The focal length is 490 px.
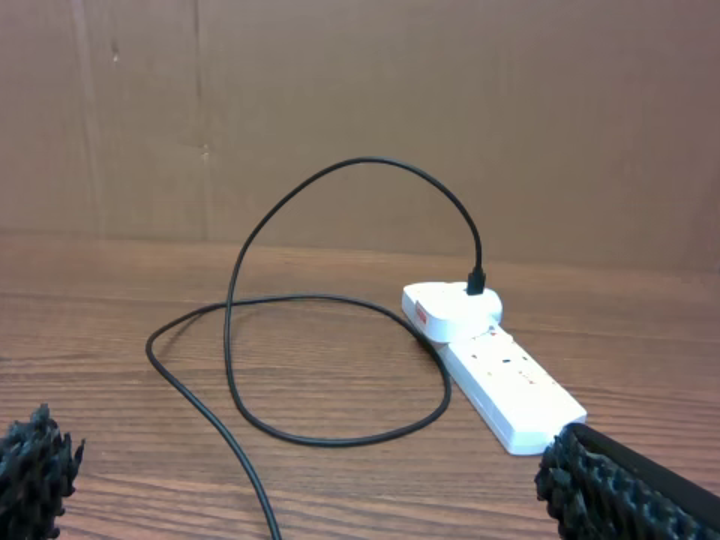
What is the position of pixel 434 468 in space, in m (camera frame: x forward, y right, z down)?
(0.325, 0.048, 0.131)

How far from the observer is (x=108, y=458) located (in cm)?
30.5

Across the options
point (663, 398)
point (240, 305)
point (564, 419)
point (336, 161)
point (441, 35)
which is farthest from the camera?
point (336, 161)

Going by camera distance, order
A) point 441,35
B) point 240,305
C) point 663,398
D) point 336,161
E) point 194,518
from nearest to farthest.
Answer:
point 194,518 → point 663,398 → point 240,305 → point 441,35 → point 336,161

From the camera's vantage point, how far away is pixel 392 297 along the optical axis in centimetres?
52.8

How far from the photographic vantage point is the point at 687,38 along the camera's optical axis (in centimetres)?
54.5

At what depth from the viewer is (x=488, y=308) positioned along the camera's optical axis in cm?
41.5

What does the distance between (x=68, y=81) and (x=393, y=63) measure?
0.384 meters

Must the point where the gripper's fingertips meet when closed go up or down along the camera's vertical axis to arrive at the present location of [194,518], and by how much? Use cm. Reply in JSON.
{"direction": "down", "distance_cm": 10.9}

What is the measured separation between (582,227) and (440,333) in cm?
32.5

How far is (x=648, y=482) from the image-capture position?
74 millimetres

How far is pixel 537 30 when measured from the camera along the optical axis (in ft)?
1.768

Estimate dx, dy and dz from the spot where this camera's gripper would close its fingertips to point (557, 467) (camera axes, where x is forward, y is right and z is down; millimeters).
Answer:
(3, 46, 4)

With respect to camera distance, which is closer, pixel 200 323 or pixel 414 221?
pixel 200 323

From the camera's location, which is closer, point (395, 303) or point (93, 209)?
point (395, 303)

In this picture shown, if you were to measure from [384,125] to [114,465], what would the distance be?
44.6 cm

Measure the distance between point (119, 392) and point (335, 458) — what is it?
0.175 meters

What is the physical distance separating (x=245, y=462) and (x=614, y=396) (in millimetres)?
300

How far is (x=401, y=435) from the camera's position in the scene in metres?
0.348

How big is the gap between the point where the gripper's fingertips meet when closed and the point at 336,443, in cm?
25.4

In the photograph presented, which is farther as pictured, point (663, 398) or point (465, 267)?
point (465, 267)

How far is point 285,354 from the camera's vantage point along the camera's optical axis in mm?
423

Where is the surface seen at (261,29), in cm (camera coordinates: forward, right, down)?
(53.2, -11.0, -26.8)

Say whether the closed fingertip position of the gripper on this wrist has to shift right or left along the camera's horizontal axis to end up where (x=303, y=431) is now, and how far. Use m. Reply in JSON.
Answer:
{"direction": "left", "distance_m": 0.032}

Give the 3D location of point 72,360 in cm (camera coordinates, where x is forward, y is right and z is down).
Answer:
(38.9, -24.1, 7.6)

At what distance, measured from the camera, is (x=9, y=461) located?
0.071 metres
